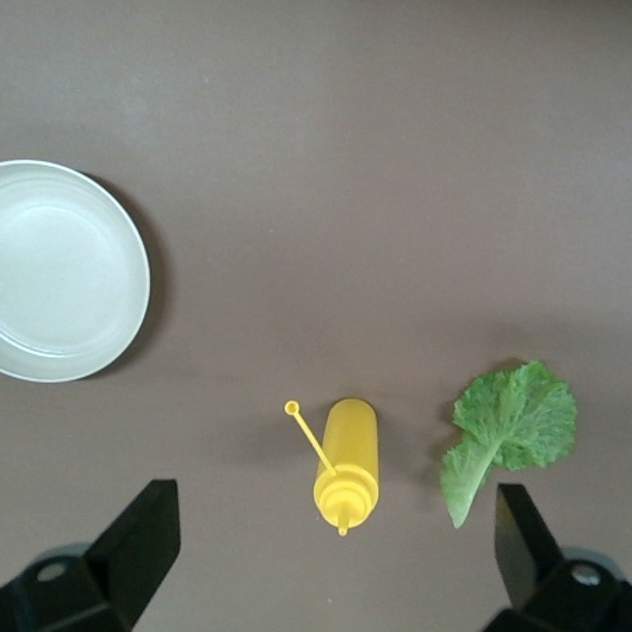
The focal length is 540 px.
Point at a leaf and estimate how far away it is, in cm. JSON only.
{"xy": [516, 415], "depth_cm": 50.7}
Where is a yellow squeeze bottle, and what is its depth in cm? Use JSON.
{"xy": [348, 488], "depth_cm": 38.2}
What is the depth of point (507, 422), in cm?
50.7
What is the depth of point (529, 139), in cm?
48.4
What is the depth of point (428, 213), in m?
0.494
